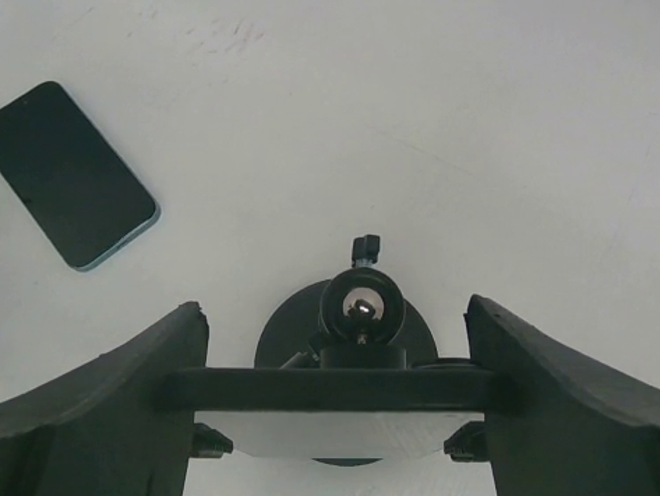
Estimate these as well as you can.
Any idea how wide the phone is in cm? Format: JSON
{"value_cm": 6.7}
